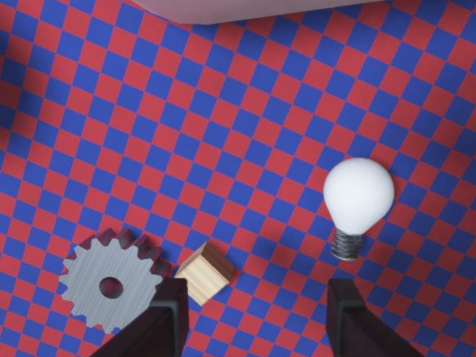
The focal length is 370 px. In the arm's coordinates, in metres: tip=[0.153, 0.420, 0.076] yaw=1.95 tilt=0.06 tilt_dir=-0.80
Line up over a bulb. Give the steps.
Bulb: at (356, 202)
Going straight down, the gripper lands at: (266, 221)
Gap right in the picture ≈ 0.040 m
Gap up in the picture ≈ 0.021 m
Picture right, in the arm's axes = (cos(yaw), sin(yaw)) = (cos(1.95), sin(1.95)) = (-0.370, 0.929)
Picture up, in the arm's axes = (-sin(yaw), cos(yaw)) = (-0.929, -0.370)
Move = gap right × picture right + gap up × picture up = 0.040 × (-0.370, 0.929) + 0.021 × (-0.929, -0.370) = (-0.034, 0.029) m
Goal = tip + move = (0.153, 0.420) + (-0.034, 0.029) = (0.119, 0.449) m
Length of the move = √((-0.034)² + 0.029²) = 0.045 m
Lined up before moving (within 0.02 m)? 0.045 ≥ 0.02, so no
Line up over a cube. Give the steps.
Cube: at (205, 273)
Going straight down, the gripper lands at: (266, 221)
Gap right in the picture ≈ -0.030 m
Gap up in the picture ≈ -0.020 m
Picture right, in the arm's axes = (cos(yaw), sin(yaw)) = (cos(1.95), sin(1.95)) = (-0.370, 0.929)
Picture up, in the arm's axes = (-sin(yaw), cos(yaw)) = (-0.929, -0.370)
Move = gap right × picture right + gap up × picture up = -0.030 × (-0.370, 0.929) + (-0.020) × (-0.929, -0.370) = (0.030, -0.020) m
Goal = tip + move = (0.153, 0.420) + (0.030, -0.020) = (0.183, 0.400) m
Length of the move = √(0.030² + (-0.020)²) = 0.036 m
Lined up before moving (within 0.02 m)? 0.036 ≥ 0.02, so no
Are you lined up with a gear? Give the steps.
Gear: at (108, 292)
Going straight down, the gripper lands at: (266, 221)
Gap right in the picture ≈ -0.084 m
Gap up in the picture ≈ -0.038 m
Picture right, in the arm's axes = (cos(yaw), sin(yaw)) = (cos(1.95), sin(1.95)) = (-0.370, 0.929)
Picture up, in the arm's axes = (-sin(yaw), cos(yaw)) = (-0.929, -0.370)
Move = gap right × picture right + gap up × picture up = -0.084 × (-0.370, 0.929) + (-0.038) × (-0.929, -0.370) = (0.066, -0.064) m
Goal = tip + move = (0.153, 0.420) + (0.066, -0.064) = (0.219, 0.356) m
Length of the move = √(0.066² + (-0.064)²) = 0.092 m
Lined up (within 0.02 m)? 0.092 ≥ 0.02, so no
